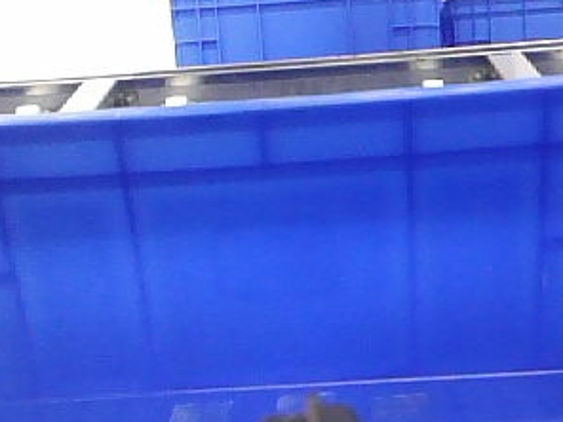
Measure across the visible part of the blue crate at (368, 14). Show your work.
True size ≈ 42.9 cm
Edge pixels: (174, 29), (439, 9)
Size in pixels = sqrt((439 - 174)^2 + (29 - 9)^2) = 266 px
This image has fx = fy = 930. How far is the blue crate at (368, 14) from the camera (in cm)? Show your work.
Depth = focal length * true size / size in pixels = 930 * 42.9 / 266 = 150.0 cm
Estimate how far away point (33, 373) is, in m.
0.504
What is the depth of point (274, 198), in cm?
46.0
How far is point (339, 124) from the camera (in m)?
0.445
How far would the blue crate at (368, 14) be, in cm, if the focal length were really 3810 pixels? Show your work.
Depth = focal length * true size / size in pixels = 3810 * 42.9 / 266 = 614.5 cm
